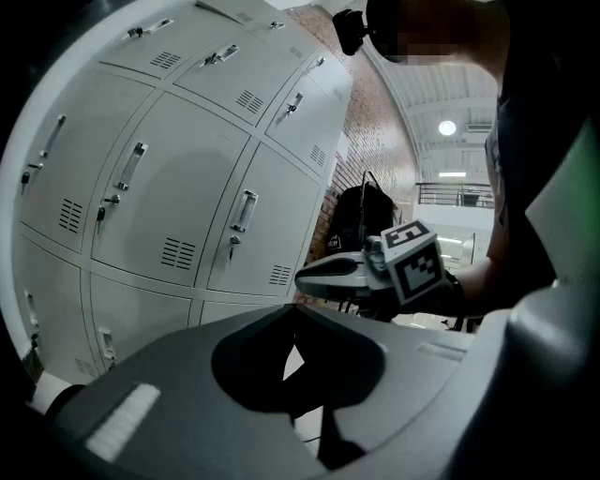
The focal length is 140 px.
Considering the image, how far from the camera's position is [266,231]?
38.4 centimetres

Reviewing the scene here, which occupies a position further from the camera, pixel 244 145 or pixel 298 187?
pixel 298 187

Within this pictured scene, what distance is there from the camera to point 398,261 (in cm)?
13.2

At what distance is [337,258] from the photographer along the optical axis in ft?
0.73

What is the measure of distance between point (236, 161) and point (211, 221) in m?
0.16

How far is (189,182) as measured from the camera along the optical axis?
0.25 meters

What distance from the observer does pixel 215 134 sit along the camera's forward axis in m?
0.26

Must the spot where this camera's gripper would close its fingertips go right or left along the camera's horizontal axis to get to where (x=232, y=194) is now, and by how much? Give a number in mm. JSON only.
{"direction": "left", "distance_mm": 170}

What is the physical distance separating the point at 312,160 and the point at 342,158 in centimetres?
105.6

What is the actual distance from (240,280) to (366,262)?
306mm

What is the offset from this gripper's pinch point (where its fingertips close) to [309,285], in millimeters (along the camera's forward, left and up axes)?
(84, -5, -12)

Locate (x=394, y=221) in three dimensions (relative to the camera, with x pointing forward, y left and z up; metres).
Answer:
(1.143, -0.850, 0.161)

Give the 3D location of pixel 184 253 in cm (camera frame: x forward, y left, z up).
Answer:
(25.6, 25.2, -3.1)

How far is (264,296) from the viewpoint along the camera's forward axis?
39.9 cm

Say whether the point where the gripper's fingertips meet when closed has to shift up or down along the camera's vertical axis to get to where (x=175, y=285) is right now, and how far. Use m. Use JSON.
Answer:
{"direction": "down", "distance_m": 0.049}

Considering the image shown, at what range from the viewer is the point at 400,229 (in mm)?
170

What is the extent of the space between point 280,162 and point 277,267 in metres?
0.31

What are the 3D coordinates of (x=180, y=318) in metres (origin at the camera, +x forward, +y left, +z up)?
(0.249, 0.284, -0.187)

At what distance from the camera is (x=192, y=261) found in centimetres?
26.9

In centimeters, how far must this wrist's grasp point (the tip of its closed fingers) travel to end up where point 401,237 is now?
13.6

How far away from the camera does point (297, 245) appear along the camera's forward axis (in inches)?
18.18

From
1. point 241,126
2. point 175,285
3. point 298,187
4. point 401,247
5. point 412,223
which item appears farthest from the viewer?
point 298,187

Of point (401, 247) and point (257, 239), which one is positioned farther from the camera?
point (257, 239)

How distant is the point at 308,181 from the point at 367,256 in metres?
0.35

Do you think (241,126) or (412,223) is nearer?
(412,223)

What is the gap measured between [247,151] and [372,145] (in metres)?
2.17

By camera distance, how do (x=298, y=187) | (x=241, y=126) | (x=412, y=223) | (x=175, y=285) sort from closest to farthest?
(x=412, y=223) < (x=175, y=285) < (x=241, y=126) < (x=298, y=187)
